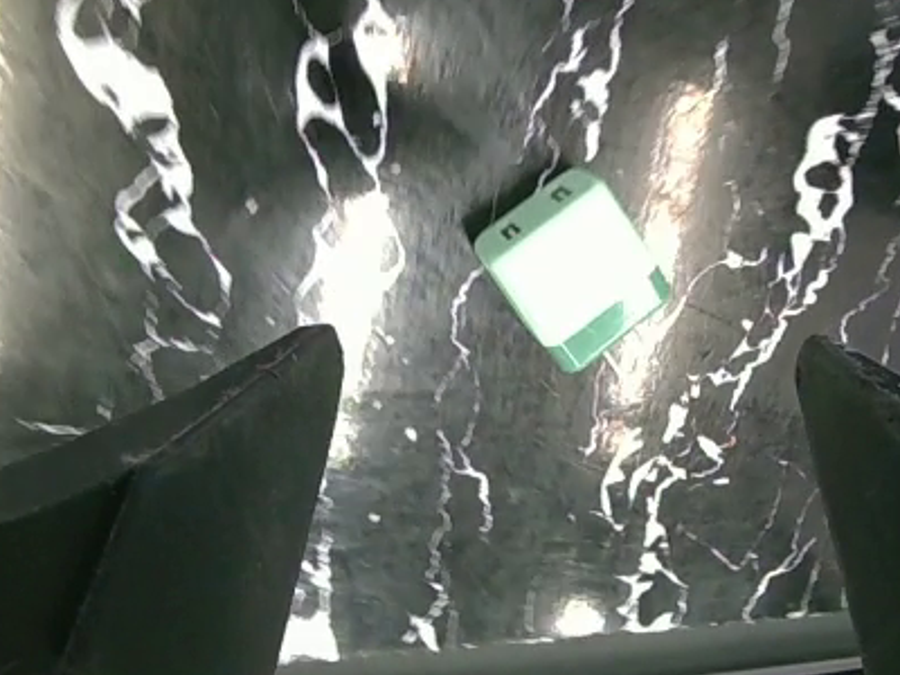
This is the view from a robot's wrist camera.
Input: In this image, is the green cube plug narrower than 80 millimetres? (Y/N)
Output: Y
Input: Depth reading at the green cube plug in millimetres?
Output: 246
